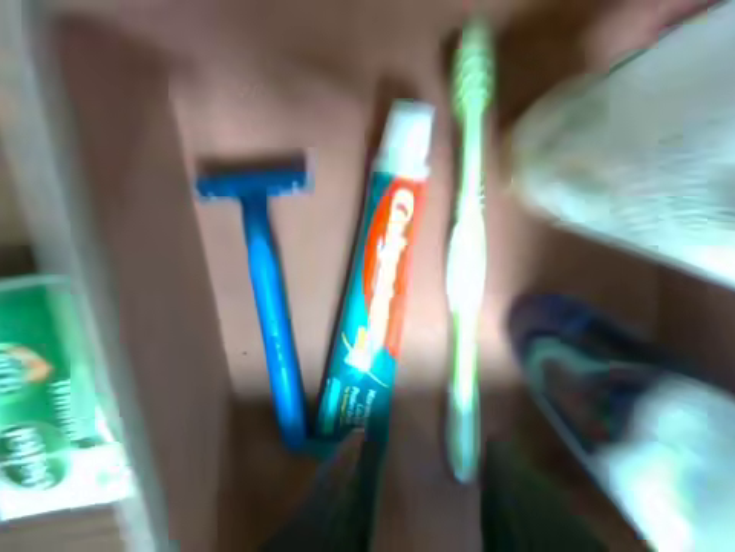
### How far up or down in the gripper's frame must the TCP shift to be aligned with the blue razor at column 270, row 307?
Down by 2.4 centimetres

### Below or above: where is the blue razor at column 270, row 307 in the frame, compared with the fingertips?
Above

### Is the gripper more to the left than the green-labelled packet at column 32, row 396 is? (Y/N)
N

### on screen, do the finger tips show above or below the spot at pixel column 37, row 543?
Above

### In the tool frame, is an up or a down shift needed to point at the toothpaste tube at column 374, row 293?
Down

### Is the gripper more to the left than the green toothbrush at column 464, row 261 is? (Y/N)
Y

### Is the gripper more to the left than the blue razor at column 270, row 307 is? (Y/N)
N

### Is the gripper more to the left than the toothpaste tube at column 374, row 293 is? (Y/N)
N

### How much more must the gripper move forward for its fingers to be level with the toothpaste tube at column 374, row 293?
Approx. 10.4 centimetres

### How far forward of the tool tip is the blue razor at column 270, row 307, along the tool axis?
Approx. 9.8 centimetres

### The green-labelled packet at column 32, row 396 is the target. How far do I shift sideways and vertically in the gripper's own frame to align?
Left by 13.1 centimetres, then down by 3.9 centimetres

